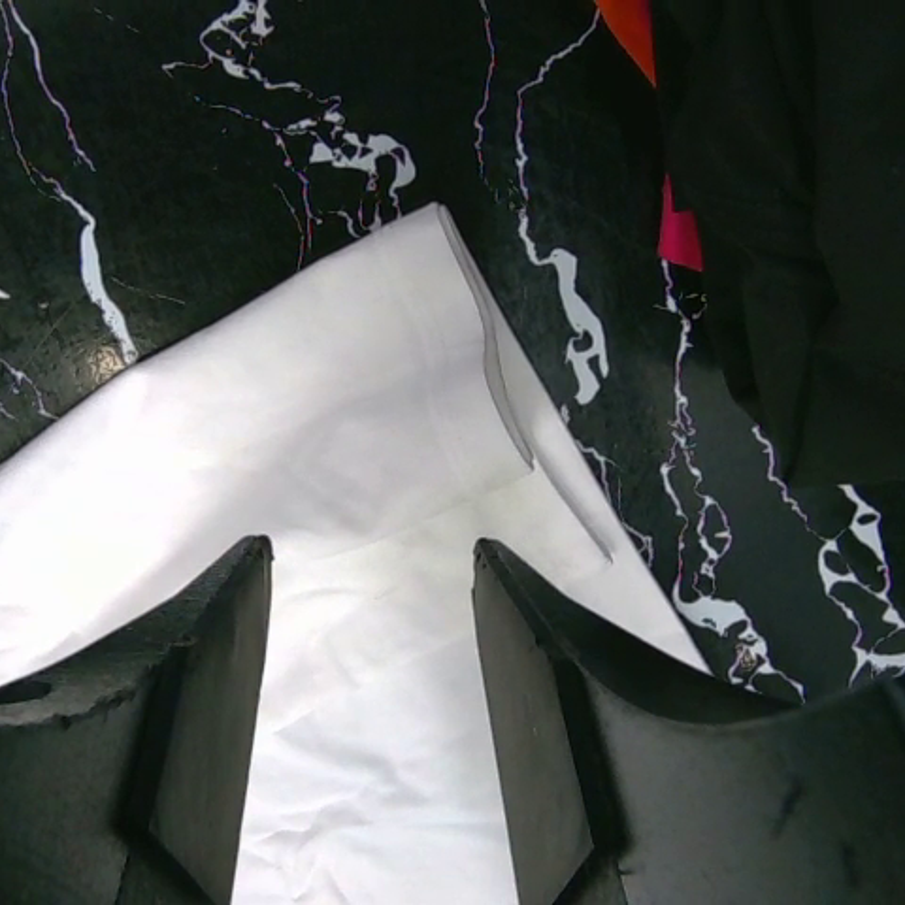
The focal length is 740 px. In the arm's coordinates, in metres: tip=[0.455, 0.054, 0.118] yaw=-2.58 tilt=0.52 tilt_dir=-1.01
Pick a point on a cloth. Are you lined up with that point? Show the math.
Cloth: pixel (362, 419)
Spot straight below the gripper: (371, 426)
Error right in the picture ≈ -0.004 m
Error up in the picture ≈ 0.000 m
Picture right, in the arm's axes = (cos(yaw), sin(yaw)) = (cos(-2.58), sin(-2.58)) = (-0.846, -0.533)
Picture up, in the arm's axes = (-sin(yaw), cos(yaw)) = (0.533, -0.846)
Move = error right · picture right + error up · picture up = -0.004 · (-0.846, -0.533) + 0.000 · (0.533, -0.846) = (0.003, 0.002) m
New position = tip + move = (0.455, 0.054) + (0.003, 0.002) = (0.458, 0.056) m
Distance to move = √(0.003² + 0.002²) = 0.004 m
Lined up (within 0.02 m)? 0.004 < 0.02, so yes
